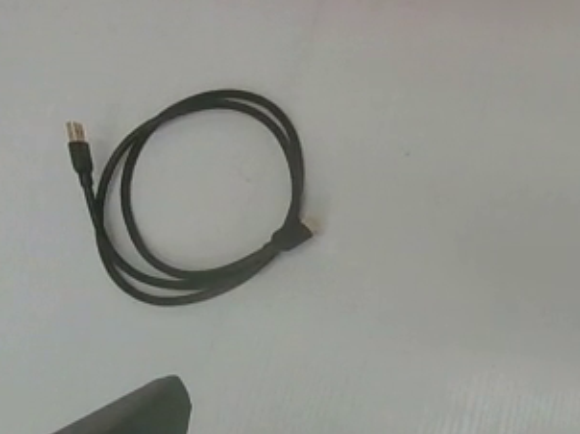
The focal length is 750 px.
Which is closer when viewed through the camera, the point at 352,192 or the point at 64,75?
the point at 352,192

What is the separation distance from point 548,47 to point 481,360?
0.638 feet

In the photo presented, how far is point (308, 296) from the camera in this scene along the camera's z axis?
43.8 cm

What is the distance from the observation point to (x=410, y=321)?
0.412m

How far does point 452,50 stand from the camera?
46.4 cm

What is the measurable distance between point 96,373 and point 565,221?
29.3 cm

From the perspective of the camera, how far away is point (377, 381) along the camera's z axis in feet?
1.335

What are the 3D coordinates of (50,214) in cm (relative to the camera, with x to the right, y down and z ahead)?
(-15.3, -0.1, 51.5)

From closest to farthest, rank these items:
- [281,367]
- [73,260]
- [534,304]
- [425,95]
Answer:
1. [534,304]
2. [281,367]
3. [425,95]
4. [73,260]

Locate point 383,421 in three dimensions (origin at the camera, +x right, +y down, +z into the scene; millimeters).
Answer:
(51, 111, 398)

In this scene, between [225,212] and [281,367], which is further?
[225,212]

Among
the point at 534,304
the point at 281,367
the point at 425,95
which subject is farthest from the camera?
the point at 425,95

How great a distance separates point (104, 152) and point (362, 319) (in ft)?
0.693

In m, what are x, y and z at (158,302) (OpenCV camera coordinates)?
(-0.078, 0.051, 0.465)

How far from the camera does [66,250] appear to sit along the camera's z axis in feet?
1.648

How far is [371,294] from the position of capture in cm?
42.5

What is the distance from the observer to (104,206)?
0.503 metres

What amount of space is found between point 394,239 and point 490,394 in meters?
0.106

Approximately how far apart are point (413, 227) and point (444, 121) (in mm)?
69

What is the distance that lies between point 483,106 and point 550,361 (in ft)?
0.522

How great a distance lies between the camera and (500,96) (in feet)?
1.453

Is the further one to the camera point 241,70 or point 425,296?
point 241,70

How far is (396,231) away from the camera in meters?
0.433
